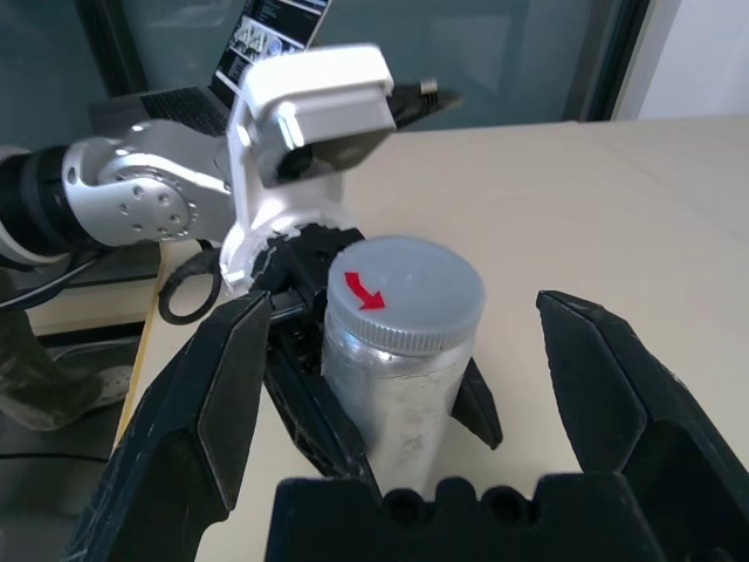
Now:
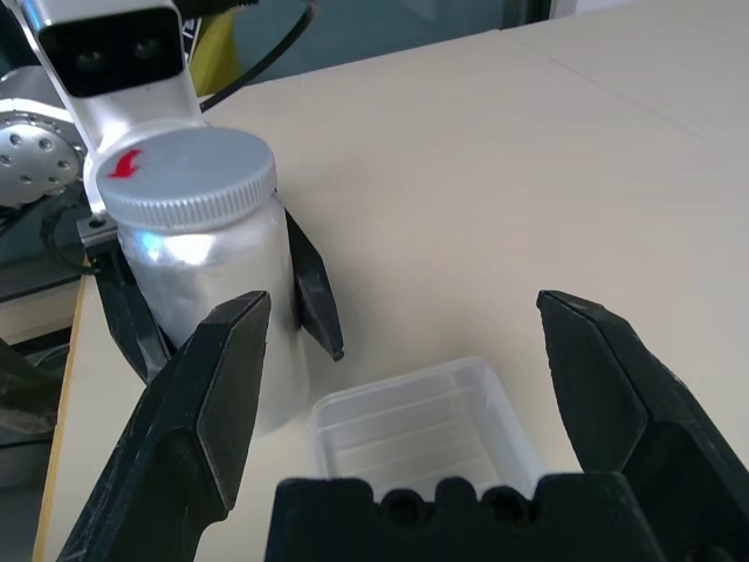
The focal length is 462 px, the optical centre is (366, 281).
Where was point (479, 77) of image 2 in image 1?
[553, 167]
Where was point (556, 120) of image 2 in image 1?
[631, 225]
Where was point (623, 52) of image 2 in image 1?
[700, 165]
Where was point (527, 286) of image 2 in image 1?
hidden
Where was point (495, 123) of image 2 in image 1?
[569, 218]
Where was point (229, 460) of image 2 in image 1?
on the gripper
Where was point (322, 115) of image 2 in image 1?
[394, 178]
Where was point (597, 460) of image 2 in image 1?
on the gripper
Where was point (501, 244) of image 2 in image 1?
hidden
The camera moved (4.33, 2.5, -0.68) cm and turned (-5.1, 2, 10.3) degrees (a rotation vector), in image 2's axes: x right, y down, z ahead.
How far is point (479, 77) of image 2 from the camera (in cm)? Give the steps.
Same point in image 1: (553, 167)
Lens distortion: small
Without the rotation = (553, 167) rotated by (5.1, -2, -10.3) degrees = (512, 93)
Disparity in x = 512 - 479 = 33 px
Pixels from centre = 512 - 366 = 146 px
Depth = (focal length × move right - pixels from centre × move ahead) / disparity = (462 × 4.33 - 146 × (-0.68)) / 33 = (2000.46 - (-99.28)) / 33 = 2099.74 / 33 = 63.6 cm
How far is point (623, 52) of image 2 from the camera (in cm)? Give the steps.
Same point in image 1: (700, 165)
Lens distortion: small
Without the rotation = (700, 165) rotated by (5.1, -2, -10.3) degrees = (657, 66)
Disparity in x = 657 - 623 = 34 px
Pixels from centre = 657 - 366 = 291 px
Depth = (focal length × move right - pixels from centre × move ahead) / disparity = (462 × 4.33 - 291 × (-0.68)) / 34 = (2000.46 - (-197.88)) / 34 = 2198.34 / 34 = 64.7 cm
